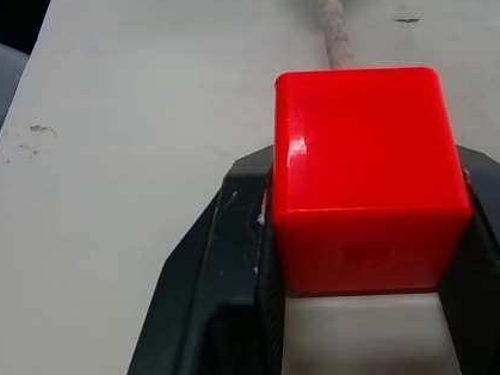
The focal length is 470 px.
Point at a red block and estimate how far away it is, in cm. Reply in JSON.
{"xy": [371, 207], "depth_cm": 6.5}
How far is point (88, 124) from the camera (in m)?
0.11
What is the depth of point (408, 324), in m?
0.08
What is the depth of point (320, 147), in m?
0.07
